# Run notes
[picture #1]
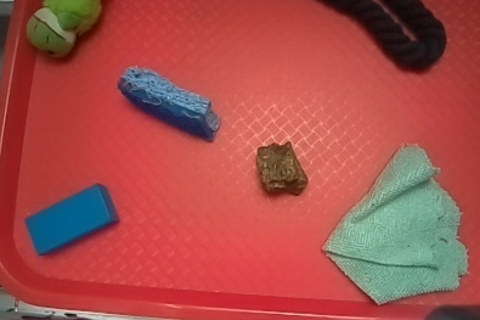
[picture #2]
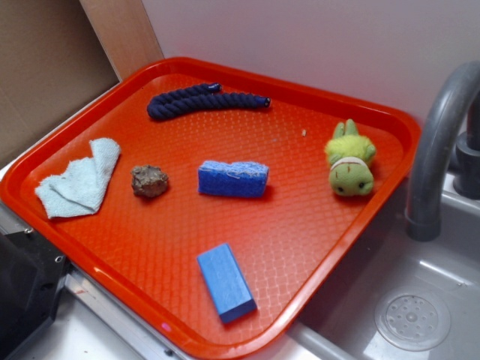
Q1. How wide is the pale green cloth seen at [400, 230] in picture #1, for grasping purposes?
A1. approx. 10.0 cm

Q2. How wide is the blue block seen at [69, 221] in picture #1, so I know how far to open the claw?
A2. approx. 3.5 cm

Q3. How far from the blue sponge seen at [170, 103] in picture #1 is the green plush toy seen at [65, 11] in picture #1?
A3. approx. 12.2 cm

